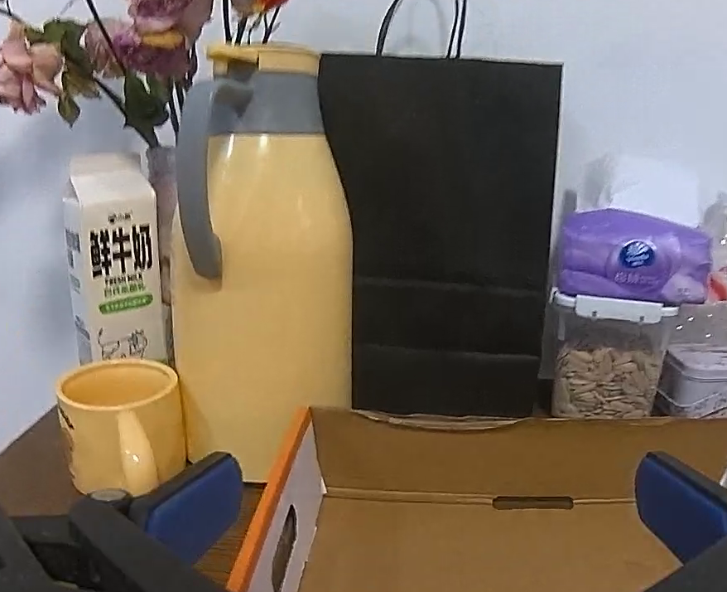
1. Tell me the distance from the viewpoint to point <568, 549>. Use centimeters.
Approximately 36.6 centimeters.
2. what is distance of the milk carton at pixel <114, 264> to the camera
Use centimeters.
Approximately 50.5 centimeters.
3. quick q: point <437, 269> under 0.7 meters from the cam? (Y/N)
Y.
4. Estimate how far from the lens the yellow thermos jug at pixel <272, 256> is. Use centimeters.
Approximately 41.0 centimeters.
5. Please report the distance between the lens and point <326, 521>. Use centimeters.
Approximately 39.7 centimeters.
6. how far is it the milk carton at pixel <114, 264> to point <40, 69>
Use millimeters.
Approximately 179 millimeters.
